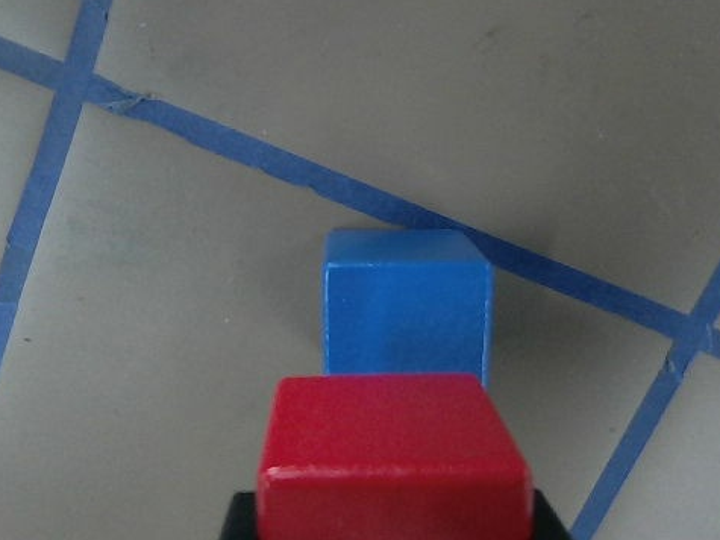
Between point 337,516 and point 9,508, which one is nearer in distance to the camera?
point 337,516

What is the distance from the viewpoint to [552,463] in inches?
10.73

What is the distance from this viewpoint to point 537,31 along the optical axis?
0.235m

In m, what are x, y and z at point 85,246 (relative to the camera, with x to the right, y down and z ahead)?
(-0.097, -0.008, 0.247)

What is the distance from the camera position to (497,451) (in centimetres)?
13.4

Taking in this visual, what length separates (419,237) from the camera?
23.6 cm

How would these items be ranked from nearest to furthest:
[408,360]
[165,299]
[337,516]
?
[337,516], [408,360], [165,299]

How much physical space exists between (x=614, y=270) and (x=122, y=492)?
20.3 cm

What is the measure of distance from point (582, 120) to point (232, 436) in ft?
0.557

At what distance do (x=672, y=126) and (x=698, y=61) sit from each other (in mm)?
22

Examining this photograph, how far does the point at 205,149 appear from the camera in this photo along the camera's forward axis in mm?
240

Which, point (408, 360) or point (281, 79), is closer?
point (408, 360)

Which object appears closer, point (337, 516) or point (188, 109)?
point (337, 516)

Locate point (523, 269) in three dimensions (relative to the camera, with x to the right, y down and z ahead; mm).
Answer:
(58, 0, 254)

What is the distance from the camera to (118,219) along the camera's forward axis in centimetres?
24.5

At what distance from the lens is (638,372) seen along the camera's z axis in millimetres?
265

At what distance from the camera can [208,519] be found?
27.4 cm

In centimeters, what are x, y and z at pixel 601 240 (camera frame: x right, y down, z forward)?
(8.5, -1.0, 25.3)

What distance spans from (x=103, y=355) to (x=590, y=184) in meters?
0.185

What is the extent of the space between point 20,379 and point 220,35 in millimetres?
145

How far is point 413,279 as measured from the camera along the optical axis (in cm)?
20.1

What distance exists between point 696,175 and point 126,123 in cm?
19.7

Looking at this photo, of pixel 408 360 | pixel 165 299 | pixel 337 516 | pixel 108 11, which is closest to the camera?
pixel 337 516
